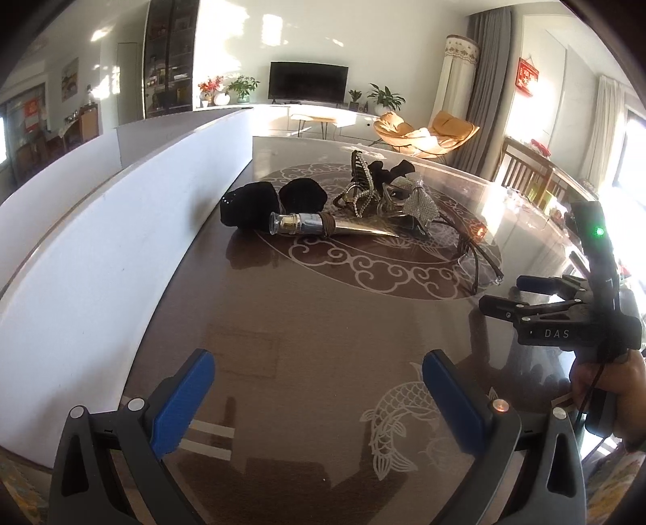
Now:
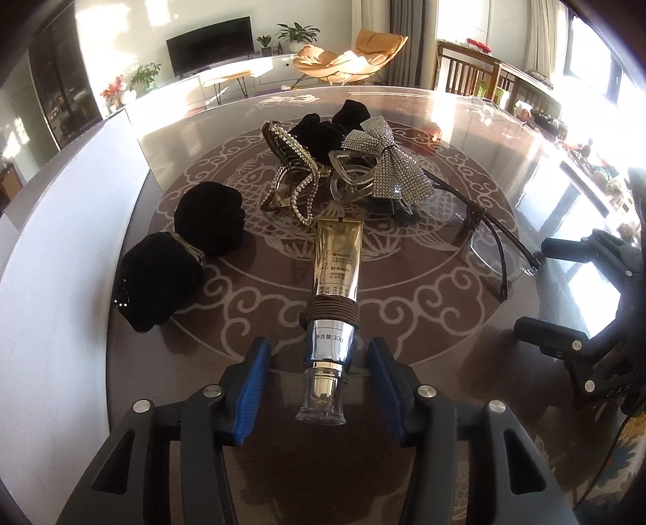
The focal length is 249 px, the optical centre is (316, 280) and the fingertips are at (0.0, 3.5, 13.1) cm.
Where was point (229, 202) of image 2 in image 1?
[316, 190]
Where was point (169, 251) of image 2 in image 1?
[265, 192]
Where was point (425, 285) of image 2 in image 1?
[420, 267]
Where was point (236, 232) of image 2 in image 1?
[319, 203]
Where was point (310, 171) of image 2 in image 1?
[369, 188]
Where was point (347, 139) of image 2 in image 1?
[395, 180]
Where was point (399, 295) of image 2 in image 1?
[402, 265]
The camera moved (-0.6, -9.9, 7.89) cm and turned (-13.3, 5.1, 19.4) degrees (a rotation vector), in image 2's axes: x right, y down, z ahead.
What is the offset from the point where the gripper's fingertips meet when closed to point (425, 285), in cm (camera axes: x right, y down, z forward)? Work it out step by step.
Same point in image 1: (420, 267)
Lens distortion: small
Corrected for the turn = (420, 267) rotated by (13.3, -5.1, -19.4) degrees = (380, 178)
Shift in y = 178 - 285 = -107 px
Pixels from centre = 178 - 280 = -102 px
Depth = (focal length × move down - pixels from centre × move ahead) / shift = (249 × (-9.9) - (-102) × 7.89) / (-107) = (-2465.1 - (-804.78)) / (-107) = -1660.32 / (-107) = 15.5 cm
Right of the camera ≈ 7.3 cm
Down from the camera ≈ 0.3 cm
Offset = (right, down, depth) - fingertips = (7.3, 0.3, 15.5) - (0.0, 3.5, 13.1) = (7.3, -3.2, 2.4) cm
Is that point where the fingertips would close? no
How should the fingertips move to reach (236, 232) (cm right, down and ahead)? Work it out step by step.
Same point in image 1: (319, 203)
Lens distortion: small
Corrected for the turn = (319, 203) rotated by (13.3, -5.1, -19.4) degrees = (257, 142)
Shift in y = 142 - 232 = -90 px
Pixels from centre = 142 - 280 = -138 px
Depth = (focal length × move down - pixels from centre × move ahead) / shift = (249 × (-9.9) - (-138) × 7.89) / (-90) = (-2465.1 - (-1088.82)) / (-90) = -1376.28 / (-90) = 15.3 cm
Right of the camera ≈ -5.1 cm
Down from the camera ≈ -3.1 cm
Offset = (right, down, depth) - fingertips = (-5.1, -3.1, 15.3) - (0.0, 3.5, 13.1) = (-5.1, -6.6, 2.2) cm
Is that point where the fingertips would close? no
